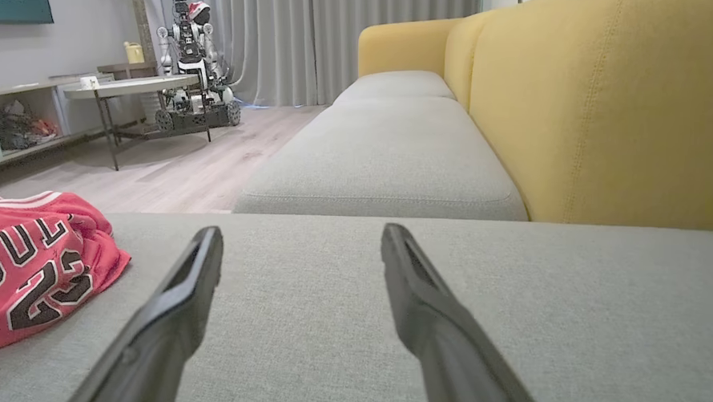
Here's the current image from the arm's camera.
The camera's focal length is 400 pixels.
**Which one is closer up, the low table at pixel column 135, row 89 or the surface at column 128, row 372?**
The surface at column 128, row 372 is closest.

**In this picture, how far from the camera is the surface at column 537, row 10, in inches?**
Roughly 33.1 inches.

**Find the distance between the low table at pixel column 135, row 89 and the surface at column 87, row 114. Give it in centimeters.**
I get 55.1 centimeters.

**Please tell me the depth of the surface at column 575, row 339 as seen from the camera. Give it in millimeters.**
I'd estimate 332 millimeters.

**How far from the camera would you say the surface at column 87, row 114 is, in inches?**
88.5 inches.

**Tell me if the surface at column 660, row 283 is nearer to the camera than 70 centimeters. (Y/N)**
Y

